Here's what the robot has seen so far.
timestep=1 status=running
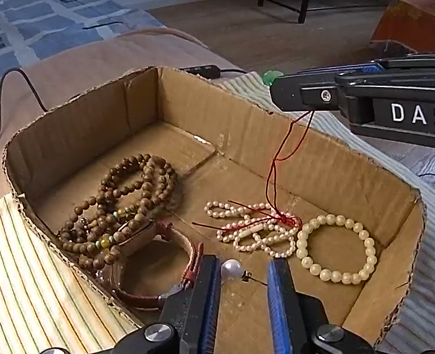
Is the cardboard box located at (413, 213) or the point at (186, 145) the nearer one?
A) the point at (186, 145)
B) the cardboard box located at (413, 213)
B
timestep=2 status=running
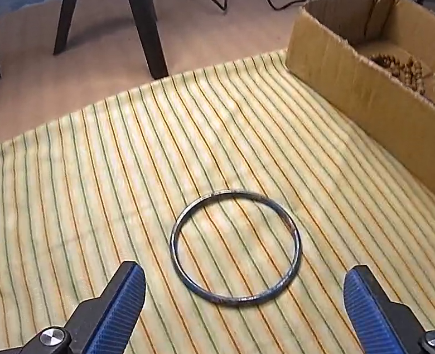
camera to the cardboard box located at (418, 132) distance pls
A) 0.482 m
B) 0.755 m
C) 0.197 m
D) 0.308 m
C
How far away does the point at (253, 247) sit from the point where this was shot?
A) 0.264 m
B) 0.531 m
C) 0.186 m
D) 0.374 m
C
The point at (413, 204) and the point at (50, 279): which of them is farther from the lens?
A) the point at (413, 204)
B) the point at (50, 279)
A
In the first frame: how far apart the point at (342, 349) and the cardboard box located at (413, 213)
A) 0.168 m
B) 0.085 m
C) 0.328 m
A
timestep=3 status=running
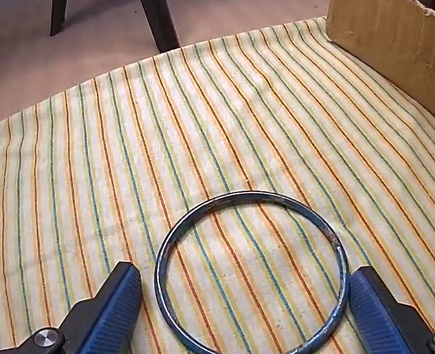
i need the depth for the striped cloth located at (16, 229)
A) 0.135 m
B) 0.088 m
A
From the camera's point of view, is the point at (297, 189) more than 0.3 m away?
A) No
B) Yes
A
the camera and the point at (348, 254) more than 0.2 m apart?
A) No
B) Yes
A
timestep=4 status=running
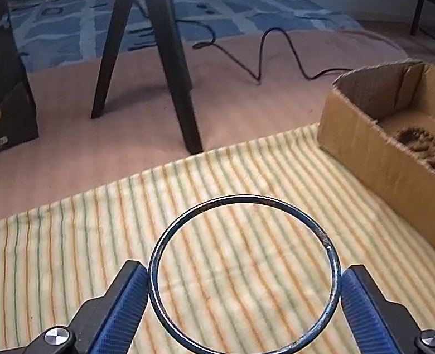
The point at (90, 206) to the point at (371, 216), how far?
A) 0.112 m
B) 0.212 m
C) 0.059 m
B
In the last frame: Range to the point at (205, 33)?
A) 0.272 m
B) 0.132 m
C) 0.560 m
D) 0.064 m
C
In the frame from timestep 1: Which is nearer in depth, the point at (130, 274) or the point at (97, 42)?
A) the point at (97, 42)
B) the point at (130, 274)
B
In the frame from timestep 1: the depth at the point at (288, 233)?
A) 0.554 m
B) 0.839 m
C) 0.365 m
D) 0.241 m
D
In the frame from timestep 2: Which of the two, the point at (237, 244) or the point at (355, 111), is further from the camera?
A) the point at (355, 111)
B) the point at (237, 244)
A
